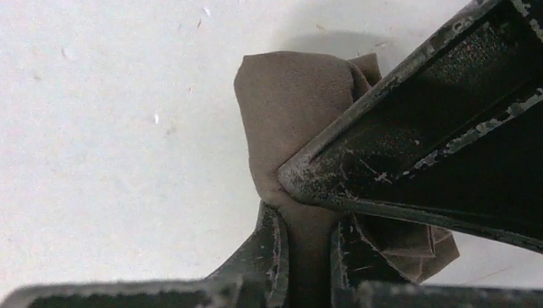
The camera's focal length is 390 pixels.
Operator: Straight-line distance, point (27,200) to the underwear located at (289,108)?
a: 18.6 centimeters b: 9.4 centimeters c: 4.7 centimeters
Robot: b
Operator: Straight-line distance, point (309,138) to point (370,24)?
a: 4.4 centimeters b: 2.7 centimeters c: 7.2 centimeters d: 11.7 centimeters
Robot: c
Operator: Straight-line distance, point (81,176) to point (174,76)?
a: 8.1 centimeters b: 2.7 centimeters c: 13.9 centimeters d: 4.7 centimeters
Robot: d
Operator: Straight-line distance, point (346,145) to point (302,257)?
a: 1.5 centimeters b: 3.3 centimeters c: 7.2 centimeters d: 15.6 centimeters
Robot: b
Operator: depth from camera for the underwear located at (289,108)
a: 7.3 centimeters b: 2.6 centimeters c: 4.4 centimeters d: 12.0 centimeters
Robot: d
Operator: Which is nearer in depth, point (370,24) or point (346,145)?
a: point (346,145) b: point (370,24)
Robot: a
